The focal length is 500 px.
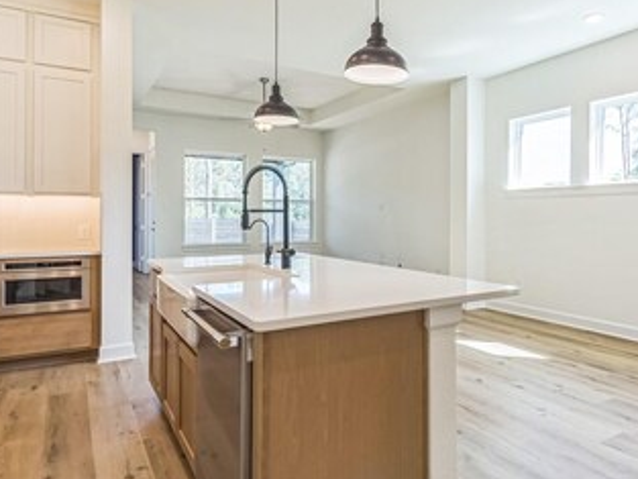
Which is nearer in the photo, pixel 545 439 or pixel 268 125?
pixel 545 439

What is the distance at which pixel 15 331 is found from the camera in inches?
158

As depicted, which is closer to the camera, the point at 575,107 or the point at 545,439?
the point at 545,439

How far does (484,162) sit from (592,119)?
5.04ft

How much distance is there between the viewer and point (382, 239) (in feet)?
26.9

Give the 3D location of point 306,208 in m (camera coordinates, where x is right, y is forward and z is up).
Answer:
(-0.16, 9.90, 0.60)

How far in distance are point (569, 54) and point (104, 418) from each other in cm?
516

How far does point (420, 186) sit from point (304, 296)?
19.3 feet

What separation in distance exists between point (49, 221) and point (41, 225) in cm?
7

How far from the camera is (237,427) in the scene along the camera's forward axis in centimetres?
155

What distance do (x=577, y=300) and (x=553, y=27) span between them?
8.78ft

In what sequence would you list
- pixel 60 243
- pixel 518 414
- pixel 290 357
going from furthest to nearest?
pixel 60 243 > pixel 518 414 > pixel 290 357

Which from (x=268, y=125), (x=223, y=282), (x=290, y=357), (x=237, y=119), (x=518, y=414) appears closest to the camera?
(x=290, y=357)

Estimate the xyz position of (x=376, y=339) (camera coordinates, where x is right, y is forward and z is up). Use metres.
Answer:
(0.20, 1.63, -0.32)

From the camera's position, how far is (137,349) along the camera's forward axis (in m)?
4.65

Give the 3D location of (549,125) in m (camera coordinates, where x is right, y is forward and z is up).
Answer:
(2.60, 5.33, 1.28)

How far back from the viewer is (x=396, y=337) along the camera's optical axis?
5.49ft

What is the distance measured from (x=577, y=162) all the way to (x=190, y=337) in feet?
14.3

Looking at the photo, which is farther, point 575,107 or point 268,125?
point 575,107

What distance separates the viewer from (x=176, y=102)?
8229 mm

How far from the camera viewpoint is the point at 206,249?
9.10m

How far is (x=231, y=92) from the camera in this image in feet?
26.6

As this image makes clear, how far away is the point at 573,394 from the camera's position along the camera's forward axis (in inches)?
125
